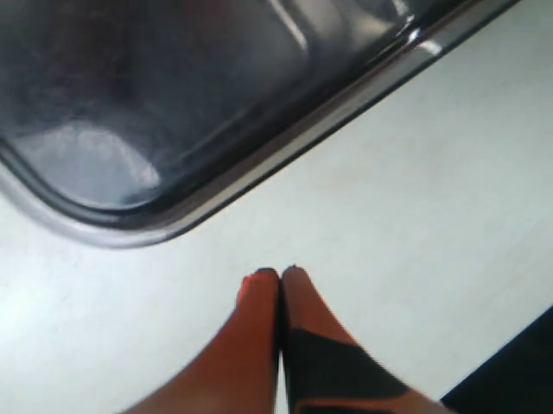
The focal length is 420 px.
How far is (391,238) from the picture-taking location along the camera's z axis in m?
0.221

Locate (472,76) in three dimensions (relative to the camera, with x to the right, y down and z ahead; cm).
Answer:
(9.4, -5.3, 20.4)

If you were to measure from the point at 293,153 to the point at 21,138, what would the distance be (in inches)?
5.01

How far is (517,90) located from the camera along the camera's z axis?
0.679 ft

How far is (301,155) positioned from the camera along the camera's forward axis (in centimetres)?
21.0

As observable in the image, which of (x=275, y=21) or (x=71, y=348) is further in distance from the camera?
(x=71, y=348)

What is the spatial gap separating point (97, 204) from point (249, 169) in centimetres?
7.6

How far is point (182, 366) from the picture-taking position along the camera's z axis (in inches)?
9.09

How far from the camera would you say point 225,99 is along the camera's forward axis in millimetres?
201

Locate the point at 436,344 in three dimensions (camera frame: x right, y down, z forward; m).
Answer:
(0.088, 0.086, 0.235)

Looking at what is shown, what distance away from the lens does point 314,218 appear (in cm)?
21.7

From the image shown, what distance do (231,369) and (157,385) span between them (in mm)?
188

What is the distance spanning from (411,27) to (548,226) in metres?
0.126

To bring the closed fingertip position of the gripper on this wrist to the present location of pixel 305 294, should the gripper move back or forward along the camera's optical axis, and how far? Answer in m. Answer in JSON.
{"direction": "back", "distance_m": 0.021}

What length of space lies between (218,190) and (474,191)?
130mm

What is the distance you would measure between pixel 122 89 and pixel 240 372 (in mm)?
163

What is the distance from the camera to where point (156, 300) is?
8.72 inches

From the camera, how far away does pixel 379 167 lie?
0.213 m

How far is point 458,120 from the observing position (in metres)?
0.209

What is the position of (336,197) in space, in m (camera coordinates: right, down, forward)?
(0.031, 0.005, 0.215)

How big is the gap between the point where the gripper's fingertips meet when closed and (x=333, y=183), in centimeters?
10.3

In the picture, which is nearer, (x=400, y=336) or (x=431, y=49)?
(x=431, y=49)

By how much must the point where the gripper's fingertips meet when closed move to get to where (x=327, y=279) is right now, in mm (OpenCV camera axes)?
(26, 17, 104)

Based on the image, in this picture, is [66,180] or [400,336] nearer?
[66,180]

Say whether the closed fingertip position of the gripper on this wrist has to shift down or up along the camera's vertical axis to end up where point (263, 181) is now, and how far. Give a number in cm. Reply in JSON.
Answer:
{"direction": "up", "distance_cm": 3.5}
